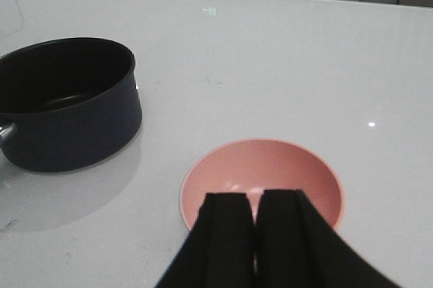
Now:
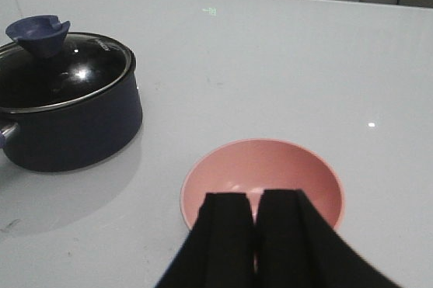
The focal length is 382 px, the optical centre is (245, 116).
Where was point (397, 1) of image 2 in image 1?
[397, 1]
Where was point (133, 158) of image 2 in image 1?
[132, 158]
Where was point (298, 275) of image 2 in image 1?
on the gripper
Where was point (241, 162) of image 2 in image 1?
[240, 162]
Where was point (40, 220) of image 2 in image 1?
[39, 221]
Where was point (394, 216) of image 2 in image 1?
[394, 216]
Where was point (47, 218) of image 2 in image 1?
[45, 218]
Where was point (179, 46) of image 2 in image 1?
[178, 46]
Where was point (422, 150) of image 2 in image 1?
[422, 149]
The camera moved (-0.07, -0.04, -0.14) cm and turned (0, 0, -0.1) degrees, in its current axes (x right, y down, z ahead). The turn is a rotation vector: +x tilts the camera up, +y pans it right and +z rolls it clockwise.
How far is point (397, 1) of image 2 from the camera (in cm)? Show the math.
In image 1: (397, 1)
Lens distortion: small
Corrected for the turn = (397, 1) rotated by (0, 0, 0.1) degrees = (397, 1)
Parallax in x = 397 - 397 = 0 px, too small to triangulate
Estimated depth ≈ 119.9 cm
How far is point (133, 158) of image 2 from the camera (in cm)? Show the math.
In image 1: (132, 158)
Lens distortion: small
Corrected for the turn = (132, 158) rotated by (0, 0, 0.1) degrees = (132, 158)
Parallax in x = 132 - 133 = -1 px, too small to triangulate
Estimated depth ≈ 43.4 cm
